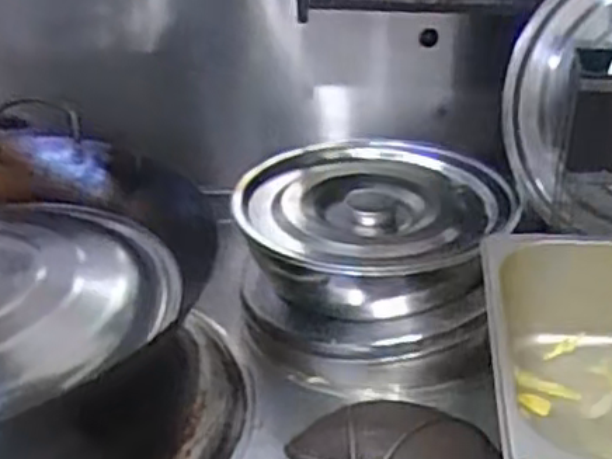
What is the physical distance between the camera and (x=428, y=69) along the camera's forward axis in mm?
1071

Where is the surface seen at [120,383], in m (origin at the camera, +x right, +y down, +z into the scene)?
(-0.149, 0.126, 0.745)

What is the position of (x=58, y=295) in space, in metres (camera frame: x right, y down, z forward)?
(-0.213, 0.058, 0.808)

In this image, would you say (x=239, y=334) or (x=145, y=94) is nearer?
(x=239, y=334)

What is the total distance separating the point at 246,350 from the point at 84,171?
9.17 inches

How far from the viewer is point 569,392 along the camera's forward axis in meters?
0.698

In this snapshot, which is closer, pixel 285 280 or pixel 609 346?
pixel 609 346

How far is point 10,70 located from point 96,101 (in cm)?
11.7

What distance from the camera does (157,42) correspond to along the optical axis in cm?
115.9

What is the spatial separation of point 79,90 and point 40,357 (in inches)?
23.77

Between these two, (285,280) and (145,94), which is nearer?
(285,280)

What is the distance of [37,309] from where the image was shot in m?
0.786

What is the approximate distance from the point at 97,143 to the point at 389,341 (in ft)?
1.164

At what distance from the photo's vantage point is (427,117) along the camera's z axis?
114.3cm

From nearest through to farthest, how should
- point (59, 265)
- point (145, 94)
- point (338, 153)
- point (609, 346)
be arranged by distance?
point (609, 346) < point (59, 265) < point (338, 153) < point (145, 94)

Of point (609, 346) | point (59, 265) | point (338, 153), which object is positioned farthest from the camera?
point (338, 153)

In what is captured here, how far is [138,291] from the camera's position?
829 mm

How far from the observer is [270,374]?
2.819ft

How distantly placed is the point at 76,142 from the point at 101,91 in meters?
0.330

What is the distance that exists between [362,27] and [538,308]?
43.4 cm

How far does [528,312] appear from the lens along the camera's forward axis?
2.440 ft

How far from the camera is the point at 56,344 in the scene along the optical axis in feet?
2.450

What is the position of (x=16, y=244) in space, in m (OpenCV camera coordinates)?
(-0.258, 0.015, 0.843)
